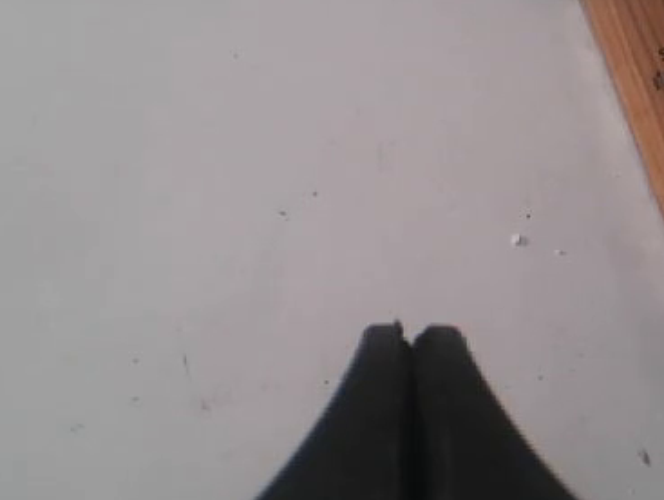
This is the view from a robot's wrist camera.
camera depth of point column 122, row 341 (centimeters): 28.7
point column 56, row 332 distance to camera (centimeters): 28.9
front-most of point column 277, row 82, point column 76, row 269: point column 76, row 269
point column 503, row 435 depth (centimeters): 9.0
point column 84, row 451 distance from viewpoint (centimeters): 26.1
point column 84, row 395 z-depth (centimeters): 27.4
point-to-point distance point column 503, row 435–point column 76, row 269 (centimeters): 24.0
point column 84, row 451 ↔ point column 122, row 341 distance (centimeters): 3.8
